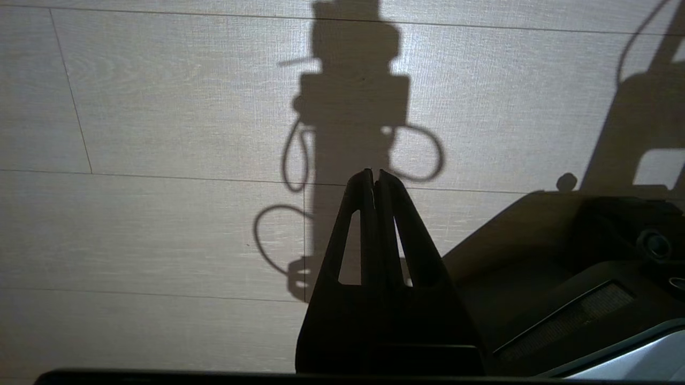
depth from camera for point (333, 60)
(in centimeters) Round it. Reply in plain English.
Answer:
Point (333, 60) has a depth from the camera of 40 centimetres.
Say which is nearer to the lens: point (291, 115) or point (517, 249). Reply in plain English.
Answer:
In this photo, of point (291, 115) and point (517, 249), the one closer to the camera is point (291, 115).
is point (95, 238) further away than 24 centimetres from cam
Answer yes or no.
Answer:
yes
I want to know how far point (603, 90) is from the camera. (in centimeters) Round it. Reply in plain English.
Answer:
From the look of it, point (603, 90) is 41 centimetres from the camera.
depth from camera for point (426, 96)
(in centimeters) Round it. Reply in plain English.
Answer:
The distance between the lens and point (426, 96) is 42 centimetres.
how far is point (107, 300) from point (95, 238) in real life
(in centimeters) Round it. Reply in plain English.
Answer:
The direct distance between point (95, 238) and point (107, 300) works out to 12 centimetres.
